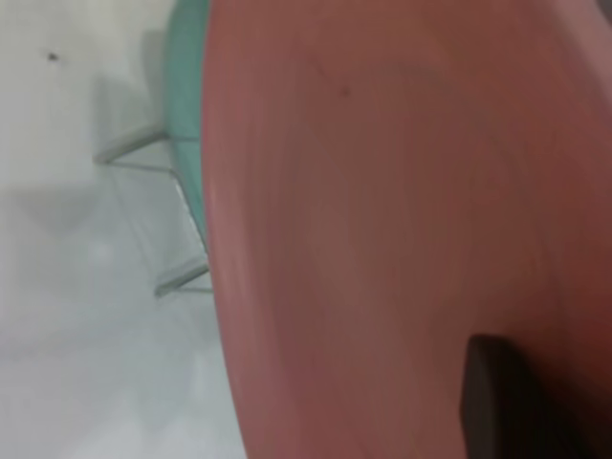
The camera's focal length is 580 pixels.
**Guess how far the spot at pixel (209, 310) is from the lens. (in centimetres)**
About 37.2 centimetres

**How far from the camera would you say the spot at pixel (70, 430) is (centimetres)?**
About 33.1 centimetres

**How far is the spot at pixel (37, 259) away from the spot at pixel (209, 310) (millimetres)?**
About 106 millimetres

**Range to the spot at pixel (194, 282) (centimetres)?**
About 36.7 centimetres

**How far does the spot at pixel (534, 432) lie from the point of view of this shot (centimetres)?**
About 8.9 centimetres

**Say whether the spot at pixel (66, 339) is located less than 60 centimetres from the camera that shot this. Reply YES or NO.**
YES

